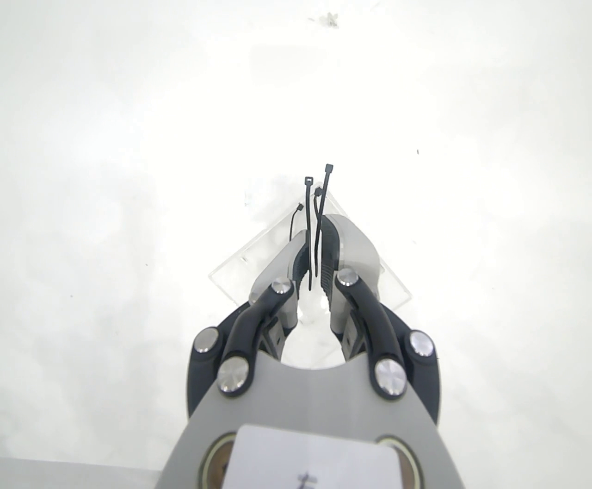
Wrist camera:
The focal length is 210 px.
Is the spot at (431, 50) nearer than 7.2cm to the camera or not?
nope
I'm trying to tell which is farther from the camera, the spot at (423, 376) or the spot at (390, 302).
the spot at (390, 302)
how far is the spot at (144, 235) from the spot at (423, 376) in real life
20.5cm
